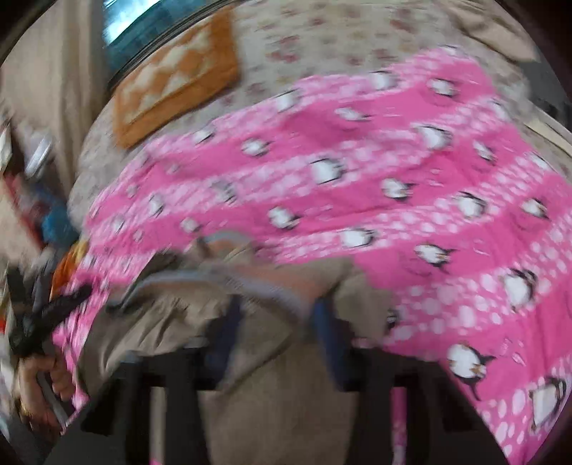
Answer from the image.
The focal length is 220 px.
Q1. Find the distance between the point at (462, 204) and the point at (188, 127). (Unit: cm) Format: JSON
A1. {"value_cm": 52.8}

Q2. How far apart, point to point, are the point at (425, 167) and the point at (377, 275) in cm? Format: JSON
A2. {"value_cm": 19.1}

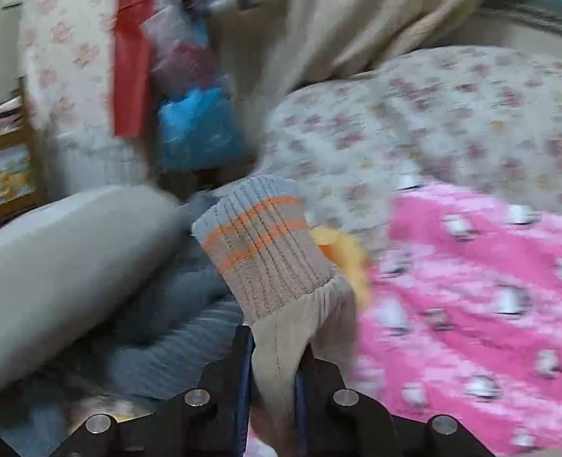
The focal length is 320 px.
Q3. Find the distance between the point at (401, 55) and the point at (434, 336). (Unit: cm) Format: JSON
A3. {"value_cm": 50.5}

Q4. How far apart, point to point, are the point at (458, 35) and the point at (406, 356) in cm? Format: JSON
A4. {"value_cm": 71.1}

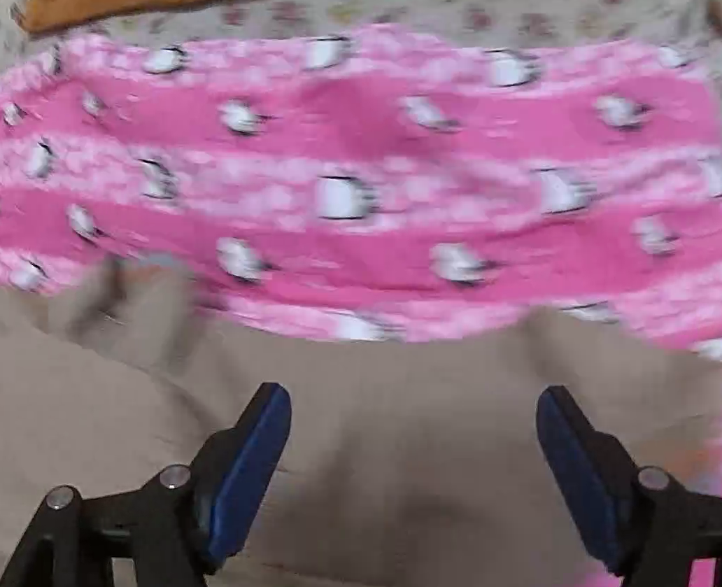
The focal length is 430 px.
Q5. Find the distance between the point at (327, 123) and the point at (464, 475). (Unit: cm) Format: JSON
A5. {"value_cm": 30.5}

Q6. How far apart, point to point, are the point at (570, 36) and the point at (469, 22) in cm? Format: JSON
A6. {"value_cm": 11.2}

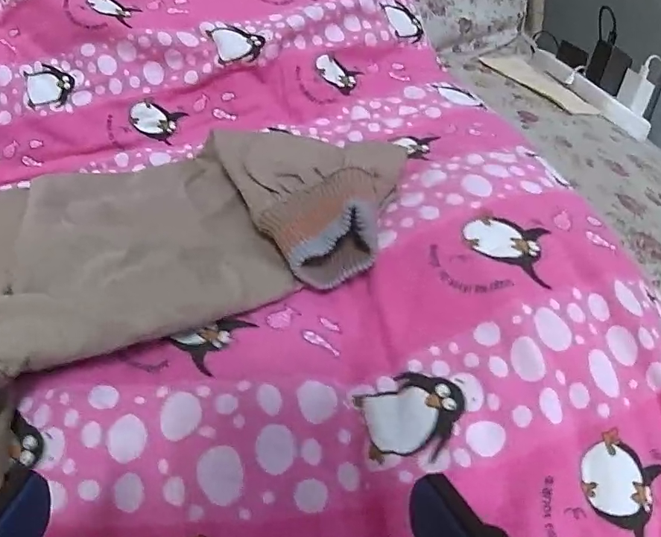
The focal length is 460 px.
Q7. Find the distance between the point at (354, 226) and the point at (57, 379). (Unit: cm) Format: JSON
A7. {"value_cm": 17.2}

Q8. How far apart, point to point, are the point at (232, 427) and the point at (476, 326) in cm? Format: JSON
A8. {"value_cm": 12.6}

